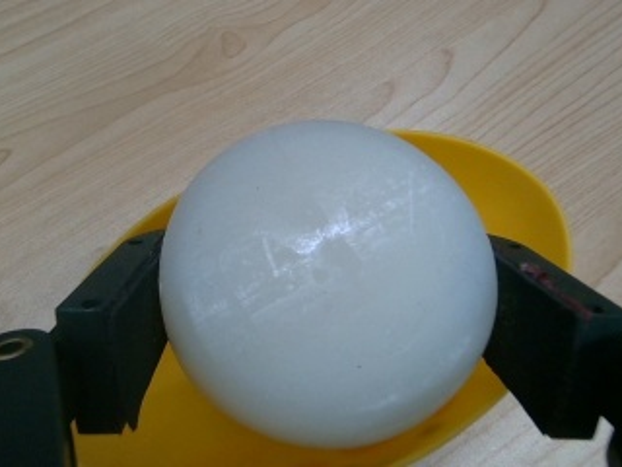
At what distance from the camera does the worktop located at (10, 117) appear in cm? -> 16.7
What's the depth to the yellow bowl located at (512, 201) in cm? -> 11.5
How far is the worktop located at (10, 117) away from the white ball located at (327, 283) in cm? -> 17.4
